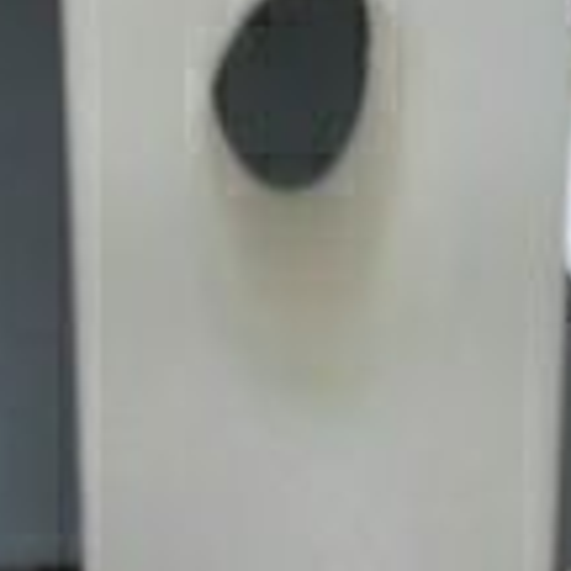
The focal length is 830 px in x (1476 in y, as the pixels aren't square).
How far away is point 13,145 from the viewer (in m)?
0.161

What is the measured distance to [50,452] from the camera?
6.82 inches

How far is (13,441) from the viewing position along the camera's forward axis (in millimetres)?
172

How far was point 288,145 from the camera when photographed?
165mm

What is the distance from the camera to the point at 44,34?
15.7cm

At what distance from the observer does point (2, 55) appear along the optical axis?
0.158 metres
